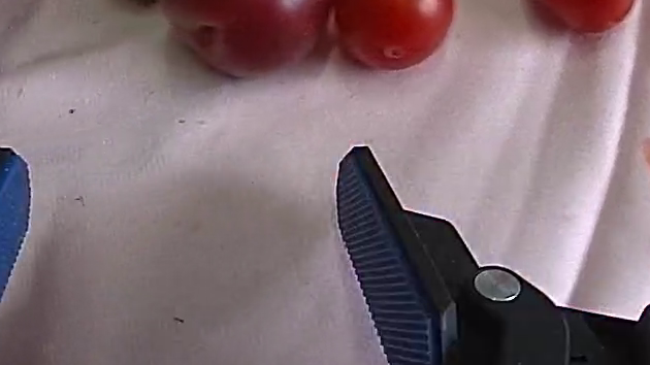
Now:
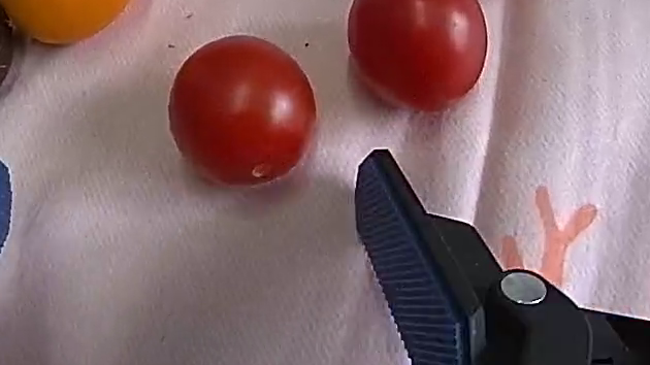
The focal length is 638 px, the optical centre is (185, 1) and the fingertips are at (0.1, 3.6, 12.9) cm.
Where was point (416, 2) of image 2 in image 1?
out of view
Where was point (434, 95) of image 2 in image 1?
[601, 17]
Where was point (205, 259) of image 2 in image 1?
[400, 129]
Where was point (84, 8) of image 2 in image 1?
out of view
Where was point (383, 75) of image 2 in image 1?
out of view
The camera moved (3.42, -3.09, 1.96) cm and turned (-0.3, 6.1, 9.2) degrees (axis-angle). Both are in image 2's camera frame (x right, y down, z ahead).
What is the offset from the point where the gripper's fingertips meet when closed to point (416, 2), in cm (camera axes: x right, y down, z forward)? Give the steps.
In image 1: out of view, so can't triangulate
Depth ≈ 11.9 cm
Right of the camera ≈ 4.5 cm
Down from the camera ≈ 0.0 cm
Offset = (right, down, depth) − fingertips = (4.5, 0.0, 11.9) − (0.1, 3.6, 12.9) = (4.4, -3.6, -1.0) cm
Is that point where the fingertips would close? no
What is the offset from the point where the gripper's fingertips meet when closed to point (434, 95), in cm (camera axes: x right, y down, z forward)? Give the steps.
In image 1: (601, 17)
Lens distortion: too large to triangulate
Depth ≈ 11.9 cm
Right of the camera ≈ 5.0 cm
Down from the camera ≈ 1.9 cm
Offset = (right, down, depth) − fingertips = (5.0, 1.9, 11.9) − (0.1, 3.6, 12.9) = (4.9, -1.7, -1.0) cm
Is that point where the fingertips would close? no
